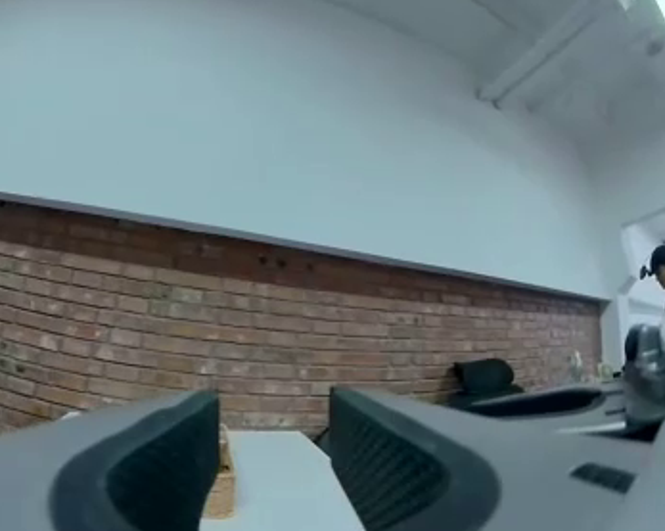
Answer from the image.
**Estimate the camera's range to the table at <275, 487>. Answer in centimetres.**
55.5 centimetres

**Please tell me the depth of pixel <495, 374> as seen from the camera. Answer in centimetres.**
127.7 centimetres

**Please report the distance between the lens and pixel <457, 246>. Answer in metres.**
1.333 metres

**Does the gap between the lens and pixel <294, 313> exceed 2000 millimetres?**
no

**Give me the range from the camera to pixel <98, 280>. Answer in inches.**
29.6 inches

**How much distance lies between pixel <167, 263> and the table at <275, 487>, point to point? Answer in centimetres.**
74.5 centimetres

